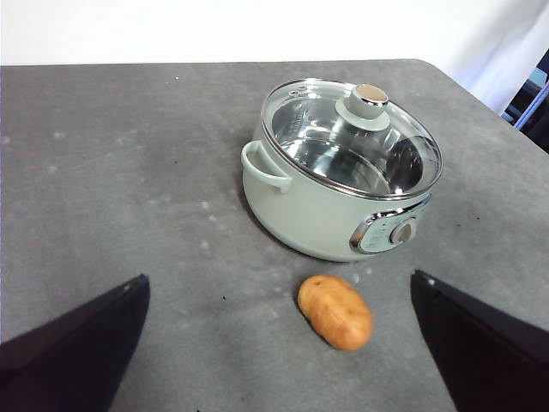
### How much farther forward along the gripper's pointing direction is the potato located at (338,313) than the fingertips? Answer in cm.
23.2 cm

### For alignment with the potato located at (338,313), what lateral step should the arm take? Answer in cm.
6.1 cm right

